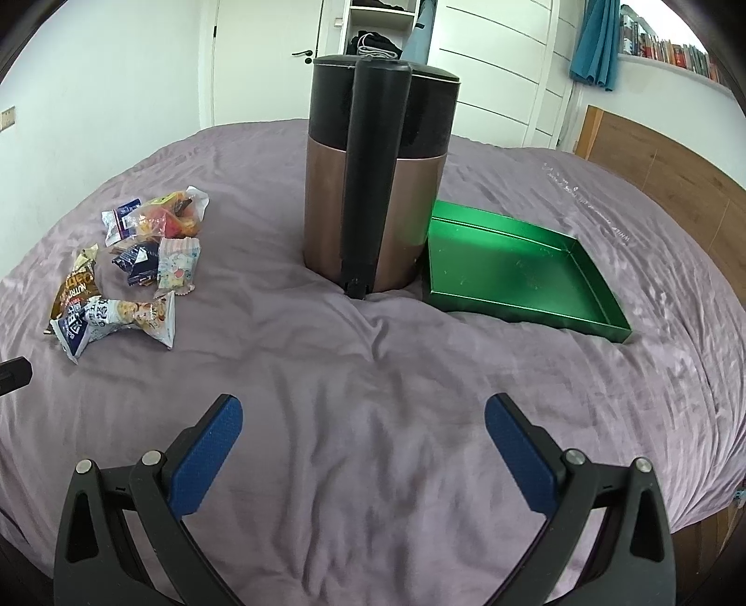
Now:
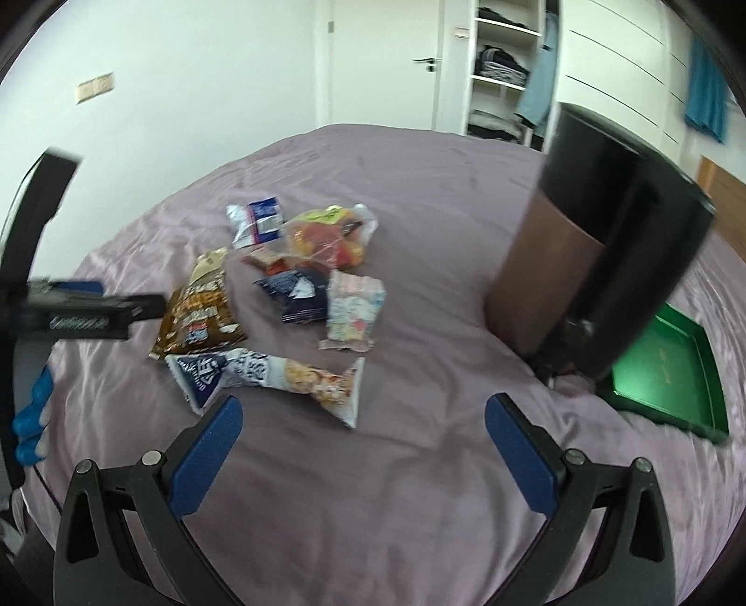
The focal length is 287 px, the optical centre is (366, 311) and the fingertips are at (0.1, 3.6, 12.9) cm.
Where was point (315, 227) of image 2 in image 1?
[151, 209]
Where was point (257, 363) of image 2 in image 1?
[102, 306]
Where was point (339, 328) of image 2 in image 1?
[165, 279]
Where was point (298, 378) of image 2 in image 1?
[125, 309]
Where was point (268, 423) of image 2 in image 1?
[115, 354]
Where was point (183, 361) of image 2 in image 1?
[60, 321]
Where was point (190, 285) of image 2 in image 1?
[69, 274]
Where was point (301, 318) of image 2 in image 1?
[141, 278]
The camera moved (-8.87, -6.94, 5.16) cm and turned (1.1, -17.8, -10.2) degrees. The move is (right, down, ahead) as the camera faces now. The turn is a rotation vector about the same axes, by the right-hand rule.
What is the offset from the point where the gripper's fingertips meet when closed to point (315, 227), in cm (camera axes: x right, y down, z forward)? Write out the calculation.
Same point in image 1: (151, 209)
Lens distortion: too large to triangulate
Depth by eye ≈ 26.2 cm
Right of the camera ≈ -4.8 cm
Down from the camera ≈ -8.0 cm
Offset = (right, down, depth) - fingertips = (-4.8, -8.0, 26.2) - (0.1, 3.6, 12.9) = (-4.9, -11.6, 13.3) cm
If I closed now, would that point be between the fingertips? no
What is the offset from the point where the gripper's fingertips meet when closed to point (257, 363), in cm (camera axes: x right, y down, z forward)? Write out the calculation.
Same point in image 1: (102, 306)
Lens distortion: too large to triangulate
Depth by eye ≈ 17.7 cm
Right of the camera ≈ -7.1 cm
Down from the camera ≈ 3.4 cm
Offset = (right, down, depth) - fingertips = (-7.1, 3.4, 17.7) - (0.1, 3.6, 12.9) = (-7.2, -0.2, 4.8) cm
If I closed now, would that point be between the fingertips? no
